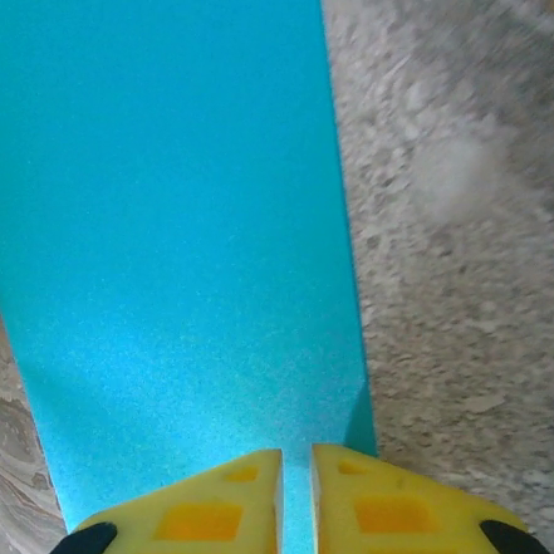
**Relative to my fingertips, how far to the side is the teal paper at pixel (138, 130), in centimeters?**
2.9 centimetres to the left

**Which one, up or down in the camera frame, makes the tool point straight at the teal paper at pixel (138, 130)?**
up

